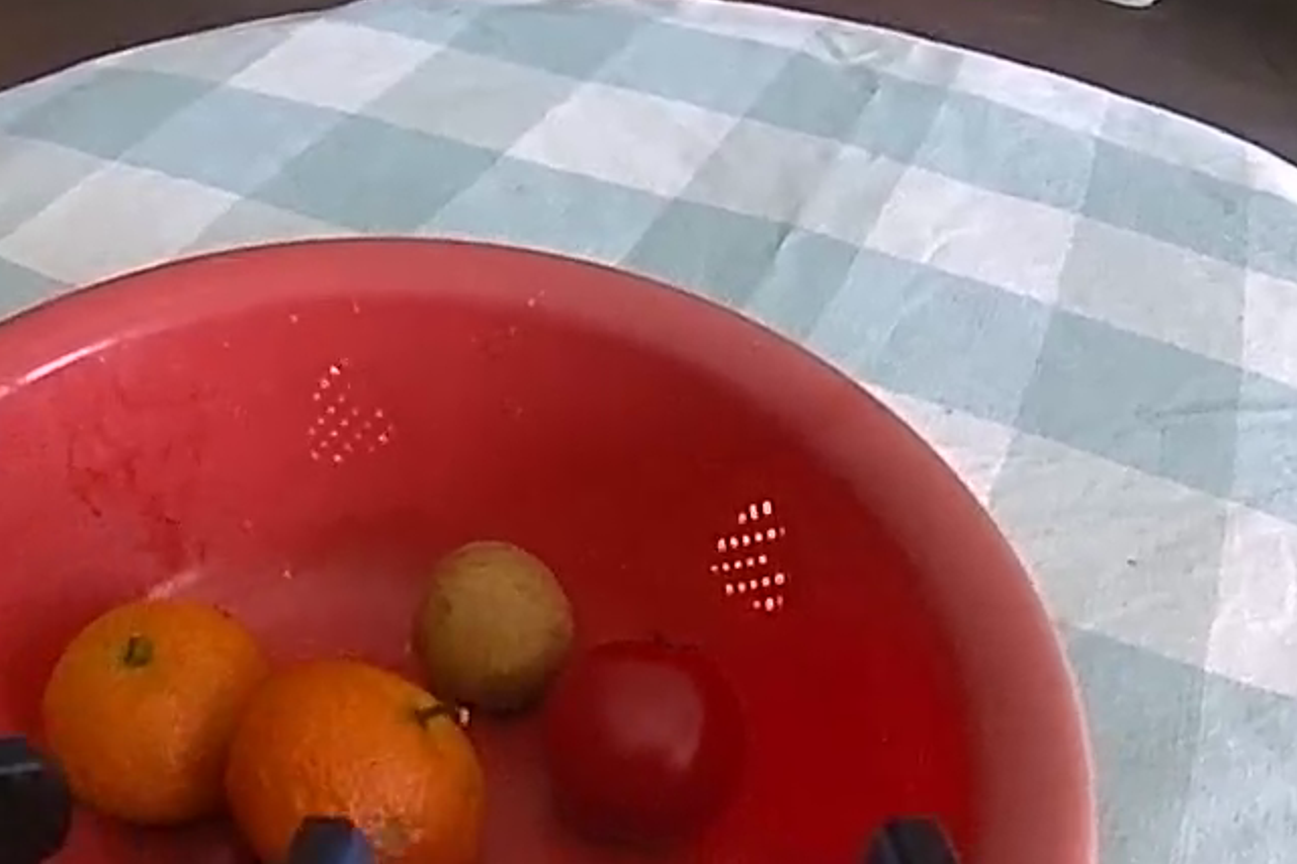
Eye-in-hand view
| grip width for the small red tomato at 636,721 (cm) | 3.0 |
